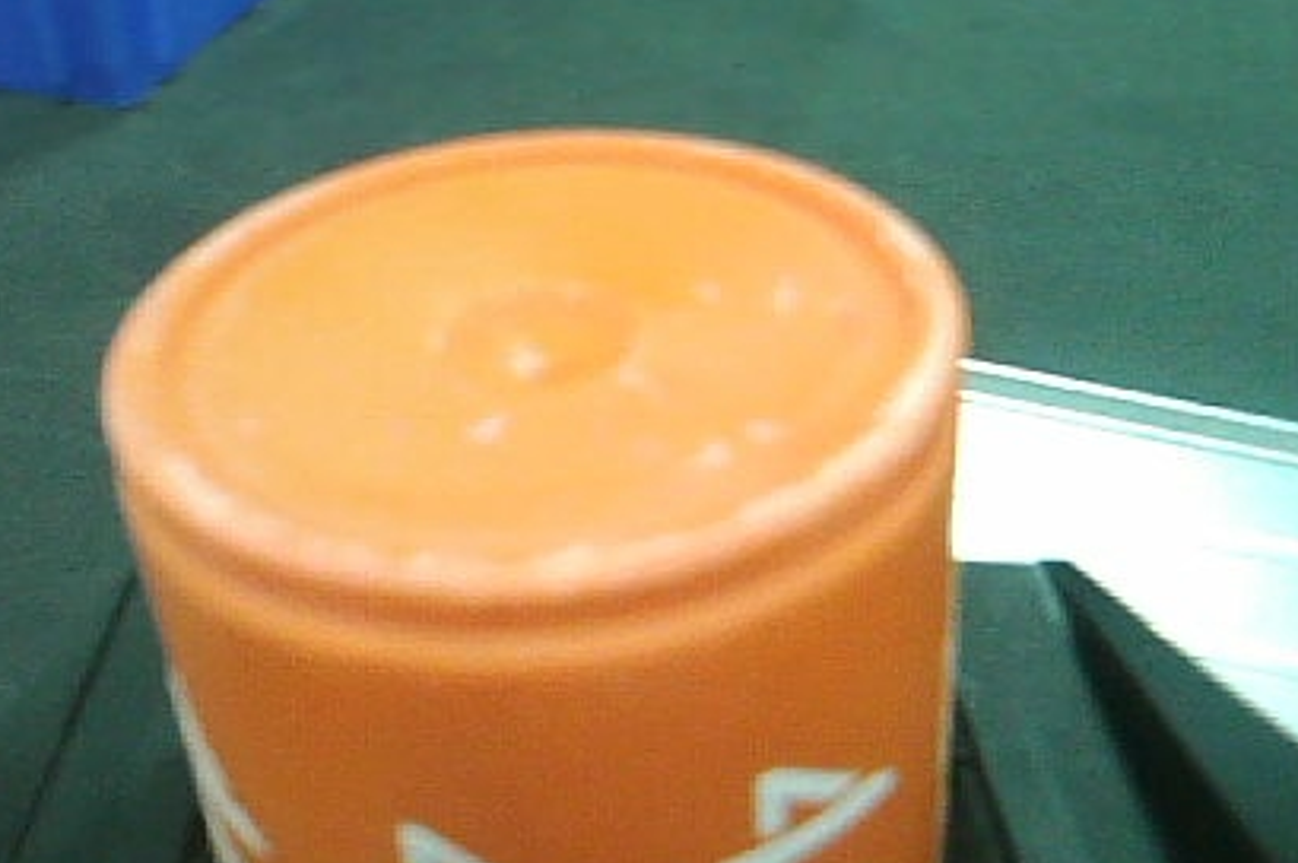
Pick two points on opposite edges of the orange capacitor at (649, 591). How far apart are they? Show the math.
Physical size ≈ 4.1 cm
Edge pixels: (150, 591), (956, 591)
Size in pixels = 956 - 150 = 806 px
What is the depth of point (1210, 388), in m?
0.50
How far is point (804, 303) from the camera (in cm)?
8.3
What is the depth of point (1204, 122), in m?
0.65
